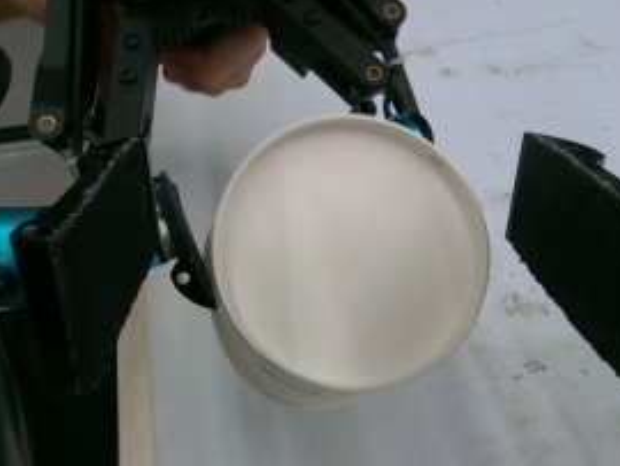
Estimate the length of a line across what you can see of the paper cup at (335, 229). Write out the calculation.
Physical size ≈ 5.3 cm
Edges: (300, 124), (387, 386)
Size in pixels = √((387 − 300)² + (386 − 124)²) = 276 px
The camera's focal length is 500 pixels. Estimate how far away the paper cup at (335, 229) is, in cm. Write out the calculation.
Distance = focal length × physical size ÷ size in pixels = 500 × 5.3 ÷ 276 = 9.6 cm
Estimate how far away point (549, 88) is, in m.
0.371
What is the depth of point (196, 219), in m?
0.288
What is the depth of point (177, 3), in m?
0.143
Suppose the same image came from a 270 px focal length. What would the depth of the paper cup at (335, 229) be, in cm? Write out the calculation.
Distance = focal length × physical size ÷ size in pixels = 270 × 5.3 ÷ 276 = 5.2 cm
